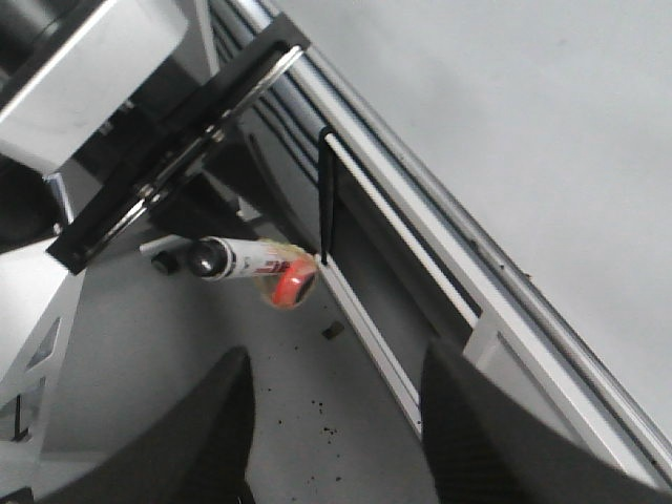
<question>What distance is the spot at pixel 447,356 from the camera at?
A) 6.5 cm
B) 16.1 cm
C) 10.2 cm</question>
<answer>C)</answer>
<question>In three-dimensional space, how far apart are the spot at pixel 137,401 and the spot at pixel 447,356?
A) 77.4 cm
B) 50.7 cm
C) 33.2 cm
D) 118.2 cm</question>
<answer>D)</answer>
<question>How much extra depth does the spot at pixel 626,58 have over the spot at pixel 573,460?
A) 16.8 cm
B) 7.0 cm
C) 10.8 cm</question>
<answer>A)</answer>
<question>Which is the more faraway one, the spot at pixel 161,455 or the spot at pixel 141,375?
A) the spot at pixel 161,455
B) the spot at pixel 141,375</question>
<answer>B)</answer>
